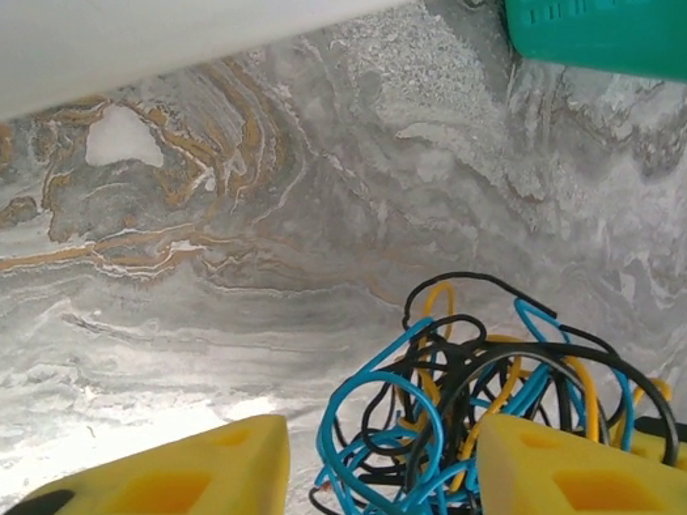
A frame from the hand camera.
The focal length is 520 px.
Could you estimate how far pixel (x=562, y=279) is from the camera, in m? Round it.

About 0.31m.

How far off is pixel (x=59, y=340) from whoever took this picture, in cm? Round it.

Estimated at 15cm.

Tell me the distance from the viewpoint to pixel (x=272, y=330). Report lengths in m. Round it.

I'd estimate 0.19m.

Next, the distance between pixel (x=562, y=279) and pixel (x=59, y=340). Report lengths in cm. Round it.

Roughly 27cm.

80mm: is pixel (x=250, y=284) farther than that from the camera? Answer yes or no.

Yes.

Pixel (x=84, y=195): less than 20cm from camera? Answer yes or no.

Yes.

